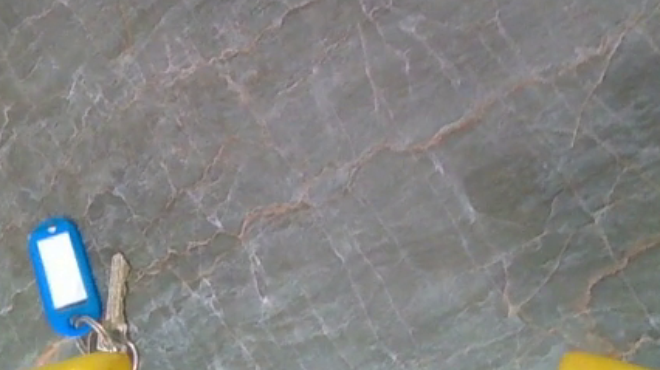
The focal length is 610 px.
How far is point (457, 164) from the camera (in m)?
0.17
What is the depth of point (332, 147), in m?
0.19
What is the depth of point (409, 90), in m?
0.17
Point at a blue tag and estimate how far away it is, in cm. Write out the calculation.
Location: (62, 268)
Endpoints: (49, 218), (80, 335)
Span in the image = √((80 − 49)² + (335 − 218)²) = 121 px
True span ≈ 4.9 cm
Depth = focal length × true span / span in the image = 610 × 4.9 / 121 = 24.7 cm
